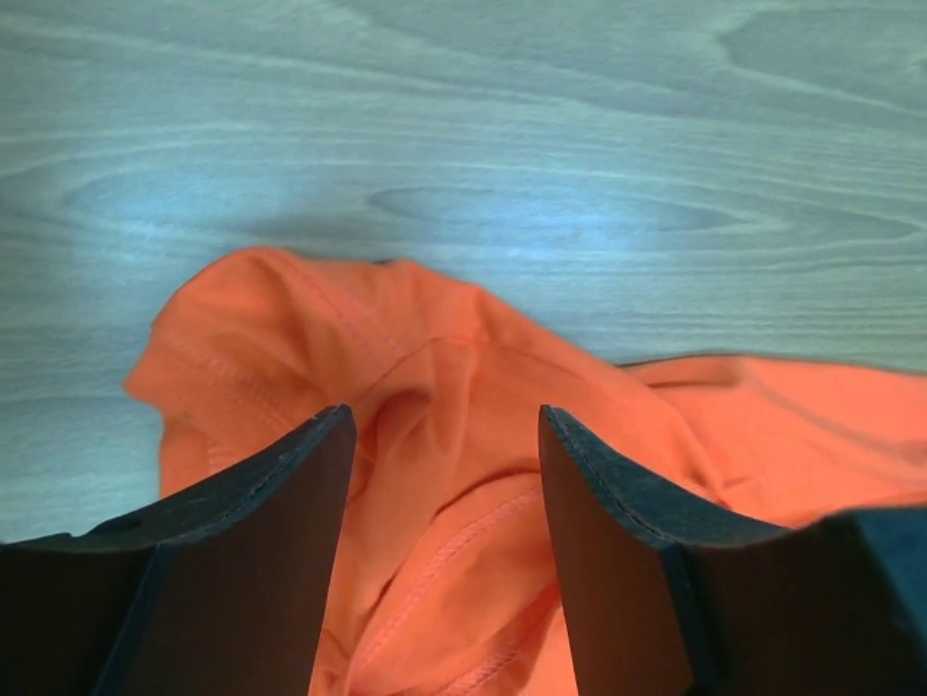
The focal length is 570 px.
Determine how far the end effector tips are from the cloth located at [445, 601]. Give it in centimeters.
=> 8.9 cm.
